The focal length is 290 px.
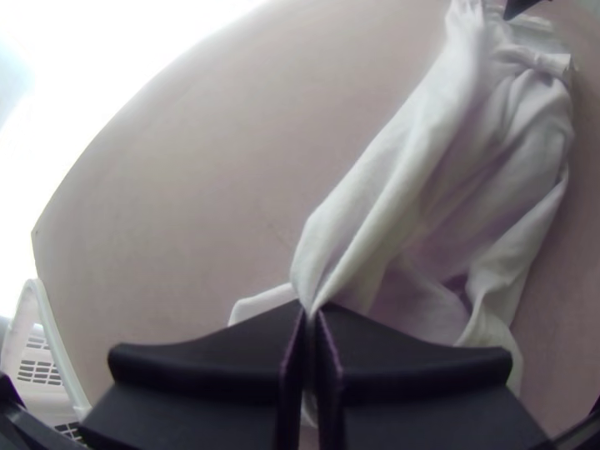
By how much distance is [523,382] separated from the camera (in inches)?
5.30

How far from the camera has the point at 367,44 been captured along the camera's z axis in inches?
11.07

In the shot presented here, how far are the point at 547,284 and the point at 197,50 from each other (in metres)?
0.51

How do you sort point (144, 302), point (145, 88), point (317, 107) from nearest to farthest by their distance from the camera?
point (144, 302)
point (317, 107)
point (145, 88)

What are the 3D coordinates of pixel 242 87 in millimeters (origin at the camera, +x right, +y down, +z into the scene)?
(-66, -156, 294)

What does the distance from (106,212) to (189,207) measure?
126 mm

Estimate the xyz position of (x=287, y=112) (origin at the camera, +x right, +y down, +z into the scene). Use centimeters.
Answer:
(-1.3, -10.9, 26.3)

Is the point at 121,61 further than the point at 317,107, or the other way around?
the point at 121,61

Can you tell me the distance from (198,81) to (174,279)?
0.824 feet

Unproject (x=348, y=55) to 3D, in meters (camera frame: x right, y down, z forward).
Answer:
(0.053, -0.190, 0.278)

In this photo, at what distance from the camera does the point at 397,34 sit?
0.28m

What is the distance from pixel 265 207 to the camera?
22.9 cm

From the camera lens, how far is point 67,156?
42.1 centimetres

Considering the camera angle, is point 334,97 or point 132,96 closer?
point 334,97

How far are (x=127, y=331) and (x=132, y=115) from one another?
0.29 m

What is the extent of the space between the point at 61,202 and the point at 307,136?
1.215ft

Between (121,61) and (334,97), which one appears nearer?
(334,97)

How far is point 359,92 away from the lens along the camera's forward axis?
25.3 centimetres

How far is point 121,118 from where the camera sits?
34.2cm

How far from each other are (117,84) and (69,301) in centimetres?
40.7

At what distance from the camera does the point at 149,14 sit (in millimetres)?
371

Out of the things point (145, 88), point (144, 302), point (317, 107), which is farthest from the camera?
point (145, 88)

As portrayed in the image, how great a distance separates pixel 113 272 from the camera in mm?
244
